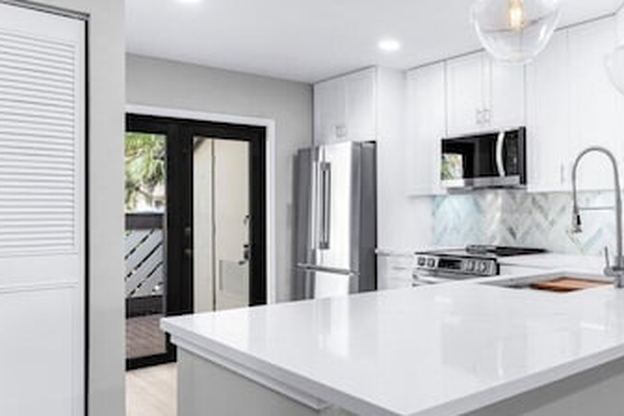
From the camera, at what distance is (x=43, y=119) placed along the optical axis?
269 centimetres

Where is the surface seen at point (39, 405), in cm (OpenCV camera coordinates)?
(-106, 79, 264)

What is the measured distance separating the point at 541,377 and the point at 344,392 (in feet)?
1.27

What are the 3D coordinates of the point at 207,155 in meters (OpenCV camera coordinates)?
(-0.85, -0.45, 5.36)

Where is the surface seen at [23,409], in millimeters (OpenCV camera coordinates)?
(-1105, 792, 2609)

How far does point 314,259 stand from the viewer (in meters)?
5.25

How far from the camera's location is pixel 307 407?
4.23 ft

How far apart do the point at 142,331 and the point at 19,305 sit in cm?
274

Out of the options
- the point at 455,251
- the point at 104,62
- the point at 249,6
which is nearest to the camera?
the point at 104,62

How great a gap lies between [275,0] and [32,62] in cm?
143

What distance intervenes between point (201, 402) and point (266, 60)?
3.60 m

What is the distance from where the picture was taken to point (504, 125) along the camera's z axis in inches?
162

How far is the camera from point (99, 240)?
2777 mm

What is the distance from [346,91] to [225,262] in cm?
181

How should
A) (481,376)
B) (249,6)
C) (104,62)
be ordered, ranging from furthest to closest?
(249,6), (104,62), (481,376)

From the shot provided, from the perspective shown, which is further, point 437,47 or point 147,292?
point 147,292

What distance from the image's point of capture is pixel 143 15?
3.99 metres

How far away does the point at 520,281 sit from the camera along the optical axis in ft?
8.32

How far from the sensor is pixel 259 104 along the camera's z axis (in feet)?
17.9

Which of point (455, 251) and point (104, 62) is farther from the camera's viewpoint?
point (455, 251)

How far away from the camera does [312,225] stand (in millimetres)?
5232

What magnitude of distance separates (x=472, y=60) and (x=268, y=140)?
1990mm

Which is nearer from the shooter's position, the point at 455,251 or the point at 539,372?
the point at 539,372
